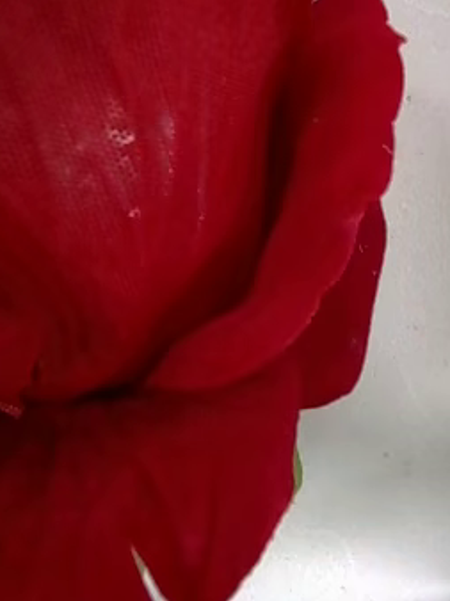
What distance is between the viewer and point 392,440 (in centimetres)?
11.1

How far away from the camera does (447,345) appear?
0.351 ft

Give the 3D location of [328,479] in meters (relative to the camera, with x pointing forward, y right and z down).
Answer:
(0.114, 0.017, 0.029)

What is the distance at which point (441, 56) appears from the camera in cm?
9.7

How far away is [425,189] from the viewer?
101 millimetres

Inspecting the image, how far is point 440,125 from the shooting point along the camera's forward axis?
3.90 inches

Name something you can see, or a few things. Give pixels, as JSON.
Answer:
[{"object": "bloom", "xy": [77, 224]}]

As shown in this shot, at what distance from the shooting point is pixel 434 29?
0.315 ft

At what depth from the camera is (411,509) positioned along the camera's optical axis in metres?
0.114

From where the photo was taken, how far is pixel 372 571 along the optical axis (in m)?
0.118
